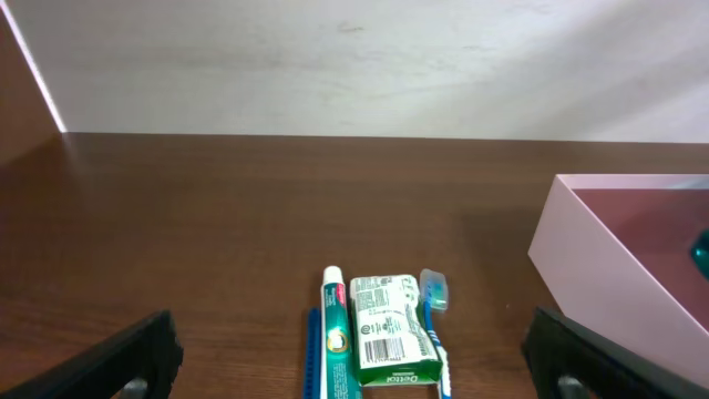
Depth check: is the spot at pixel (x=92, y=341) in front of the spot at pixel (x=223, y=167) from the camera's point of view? yes
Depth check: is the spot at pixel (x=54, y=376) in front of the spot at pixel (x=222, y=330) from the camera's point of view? yes
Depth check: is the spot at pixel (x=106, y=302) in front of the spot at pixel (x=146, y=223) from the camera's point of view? yes
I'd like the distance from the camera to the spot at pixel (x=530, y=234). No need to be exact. approximately 40cm
